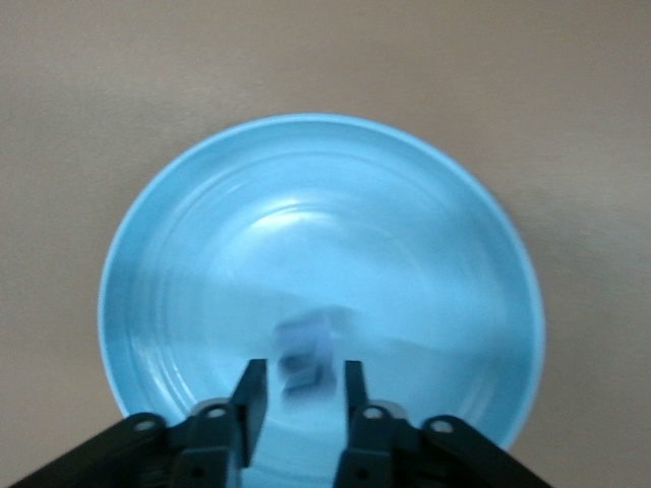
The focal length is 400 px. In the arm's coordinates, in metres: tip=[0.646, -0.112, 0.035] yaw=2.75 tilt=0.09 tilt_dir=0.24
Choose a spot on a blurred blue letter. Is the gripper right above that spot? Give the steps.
Blurred blue letter: pixel (306, 356)
Spot straight below the gripper: (313, 362)
Error right in the picture ≈ -0.003 m
Error up in the picture ≈ 0.003 m
Picture right, in the arm's axes = (cos(yaw), sin(yaw)) = (cos(2.75), sin(2.75)) = (-0.924, 0.382)
Picture up, in the arm's axes = (-sin(yaw), cos(yaw)) = (-0.382, -0.924)
Move = error right × picture right + error up × picture up = -0.003 × (-0.924, 0.382) + 0.003 × (-0.382, -0.924) = (0.002, -0.004) m
Goal = tip + move = (0.646, -0.112) + (0.002, -0.004) = (0.648, -0.116) m
Distance to move = √(0.002² + (-0.004)²) = 0.004 m
Lined up (within 0.02 m)? 0.004 < 0.02, so yes
